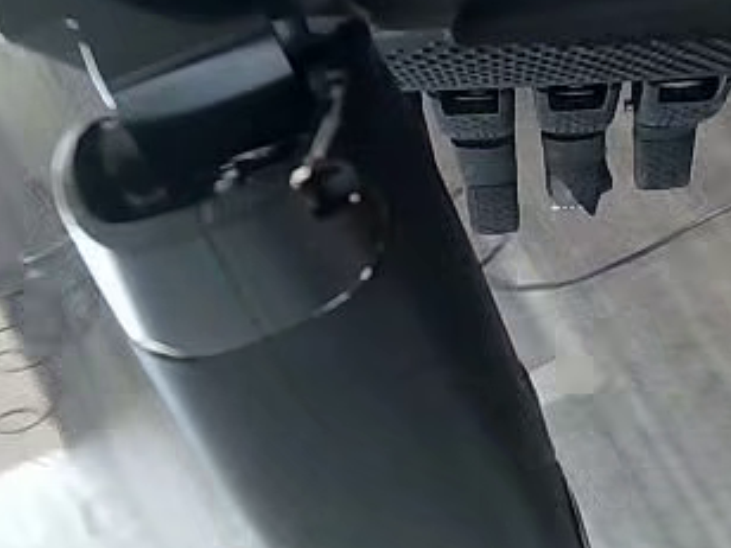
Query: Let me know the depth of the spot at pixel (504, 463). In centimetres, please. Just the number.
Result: 6.6
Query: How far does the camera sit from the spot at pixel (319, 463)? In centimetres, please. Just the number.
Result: 6.5
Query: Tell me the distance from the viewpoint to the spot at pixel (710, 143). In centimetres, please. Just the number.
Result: 58.9
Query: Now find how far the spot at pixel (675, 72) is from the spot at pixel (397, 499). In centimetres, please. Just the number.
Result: 7.1
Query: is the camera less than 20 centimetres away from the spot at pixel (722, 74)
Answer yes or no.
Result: yes
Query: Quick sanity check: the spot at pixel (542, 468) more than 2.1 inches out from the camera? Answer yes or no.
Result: yes
